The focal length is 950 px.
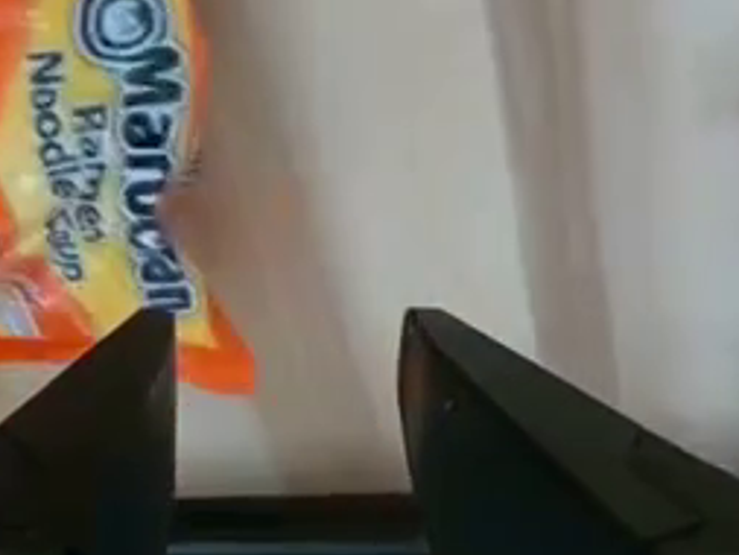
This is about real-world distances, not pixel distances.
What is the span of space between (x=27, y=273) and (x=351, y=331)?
98 mm

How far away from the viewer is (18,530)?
0.058 meters

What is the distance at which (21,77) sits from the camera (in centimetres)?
20.6

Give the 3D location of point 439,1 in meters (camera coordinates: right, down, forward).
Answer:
(0.016, -0.063, 0.215)

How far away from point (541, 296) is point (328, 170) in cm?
7.0

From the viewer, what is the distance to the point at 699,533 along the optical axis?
0.065m

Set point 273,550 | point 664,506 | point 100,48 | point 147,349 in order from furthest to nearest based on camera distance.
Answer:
point 273,550 > point 100,48 > point 147,349 > point 664,506

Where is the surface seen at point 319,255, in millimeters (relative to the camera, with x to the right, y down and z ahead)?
(-15, -6, 267)

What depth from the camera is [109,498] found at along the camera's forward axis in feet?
0.218

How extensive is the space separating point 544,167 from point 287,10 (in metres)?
0.076

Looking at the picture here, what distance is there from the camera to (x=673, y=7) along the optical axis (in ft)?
0.709

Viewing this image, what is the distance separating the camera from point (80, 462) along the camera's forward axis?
0.067 metres

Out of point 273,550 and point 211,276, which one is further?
point 273,550

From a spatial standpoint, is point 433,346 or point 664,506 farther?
point 433,346

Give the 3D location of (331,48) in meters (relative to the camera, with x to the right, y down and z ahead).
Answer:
(-0.010, -0.055, 0.224)

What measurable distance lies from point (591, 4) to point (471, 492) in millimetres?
157

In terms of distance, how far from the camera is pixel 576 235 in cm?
25.8

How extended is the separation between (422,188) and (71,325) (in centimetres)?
10.0

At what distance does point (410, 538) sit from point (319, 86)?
0.166 m

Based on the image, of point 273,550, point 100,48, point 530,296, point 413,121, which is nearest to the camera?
point 100,48

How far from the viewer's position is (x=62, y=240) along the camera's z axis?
0.228m

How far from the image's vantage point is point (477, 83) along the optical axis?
22.9 cm
